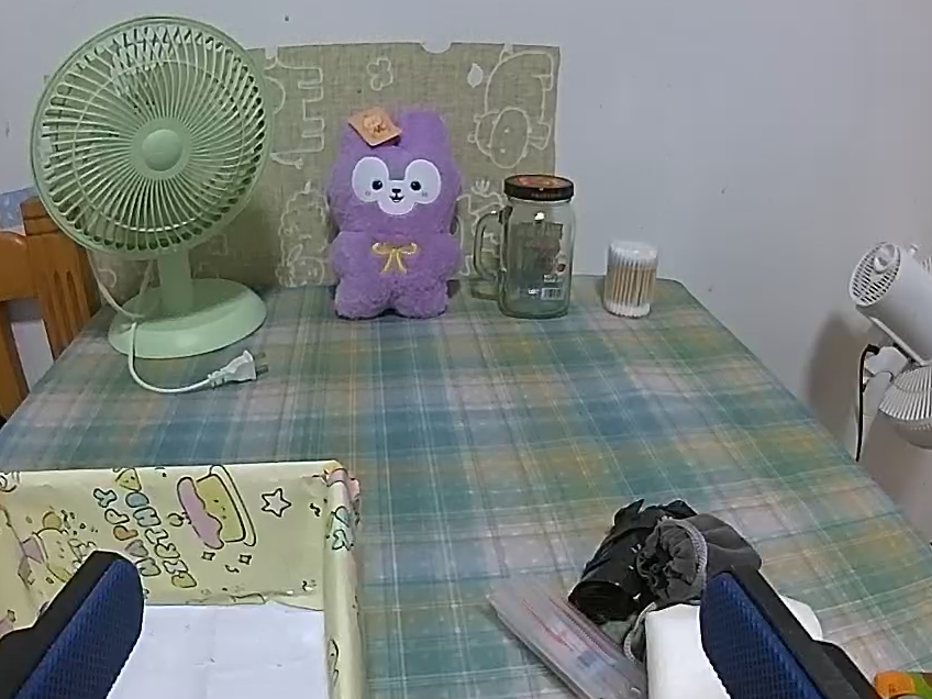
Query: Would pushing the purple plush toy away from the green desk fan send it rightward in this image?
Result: yes
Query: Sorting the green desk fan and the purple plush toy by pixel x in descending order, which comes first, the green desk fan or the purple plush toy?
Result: the purple plush toy
